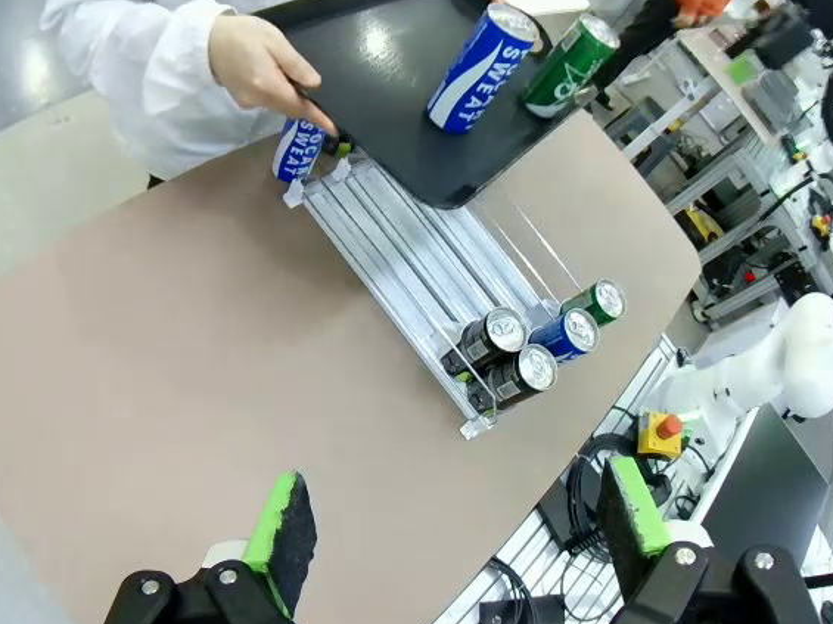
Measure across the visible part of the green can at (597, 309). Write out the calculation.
Actual size ~ 4.6 cm
Edges: (585, 290), (605, 323)
Size in pixels = sqrt((605 - 585)**2 + (323 - 290)**2) = 39 px
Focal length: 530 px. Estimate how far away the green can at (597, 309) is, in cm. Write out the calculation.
Distance from the camera = focal length * actual size / size in pixels = 530 * 4.6 / 39 = 62.5 cm
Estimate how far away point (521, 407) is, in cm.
68.6
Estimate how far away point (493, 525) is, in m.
0.61
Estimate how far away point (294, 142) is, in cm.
59.1
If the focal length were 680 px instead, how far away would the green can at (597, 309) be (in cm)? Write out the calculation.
Distance from the camera = focal length * actual size / size in pixels = 680 * 4.6 / 39 = 80.2 cm
